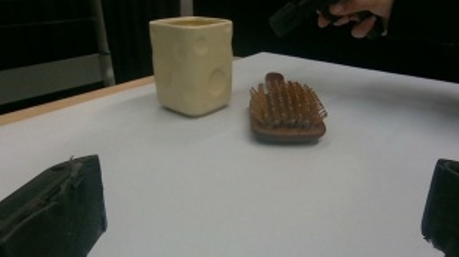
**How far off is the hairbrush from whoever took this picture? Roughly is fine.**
35 centimetres

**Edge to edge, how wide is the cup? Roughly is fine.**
10 centimetres

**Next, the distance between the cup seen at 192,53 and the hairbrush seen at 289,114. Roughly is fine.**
13 centimetres

